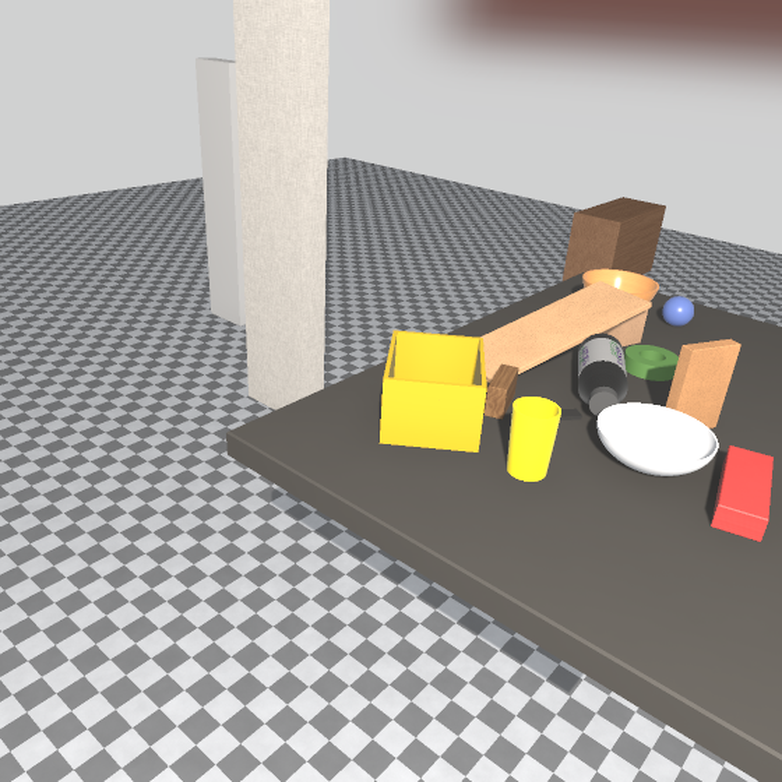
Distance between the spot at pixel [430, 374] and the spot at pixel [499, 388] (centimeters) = 8.5
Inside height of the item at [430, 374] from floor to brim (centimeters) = 6.7
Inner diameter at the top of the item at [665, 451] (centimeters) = 11.0
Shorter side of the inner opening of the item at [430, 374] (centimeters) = 8.9
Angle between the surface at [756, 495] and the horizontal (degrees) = 0
